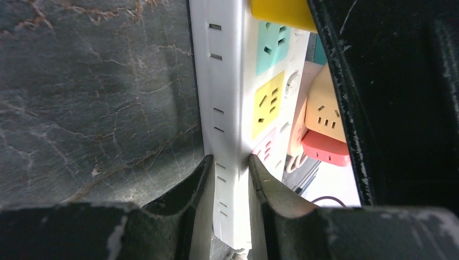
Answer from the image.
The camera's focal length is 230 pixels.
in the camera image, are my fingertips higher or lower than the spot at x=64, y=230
higher
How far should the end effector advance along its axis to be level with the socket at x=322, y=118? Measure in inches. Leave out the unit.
2.3
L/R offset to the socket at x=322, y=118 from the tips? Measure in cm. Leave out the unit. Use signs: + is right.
8.1
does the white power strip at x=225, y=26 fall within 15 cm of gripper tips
yep
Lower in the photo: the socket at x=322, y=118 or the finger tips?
the finger tips
